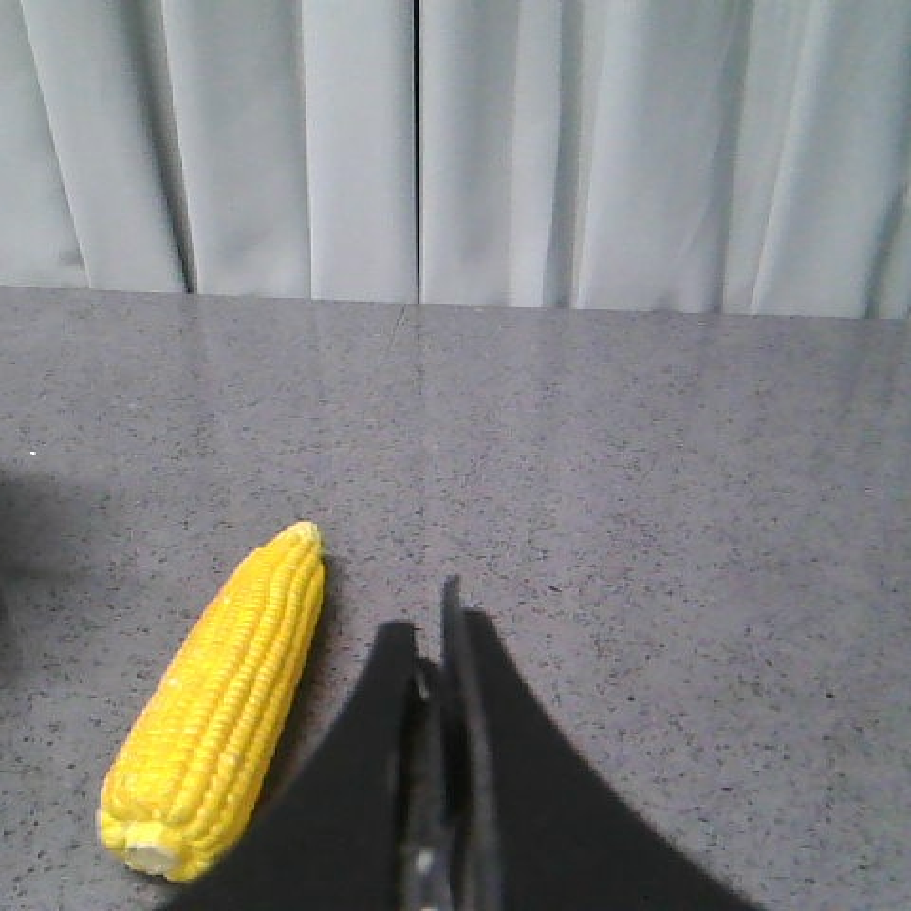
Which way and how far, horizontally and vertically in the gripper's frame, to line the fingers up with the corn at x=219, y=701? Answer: Left: 7.6cm, down: 13.7cm.
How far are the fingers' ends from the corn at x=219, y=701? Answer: 24.0cm.
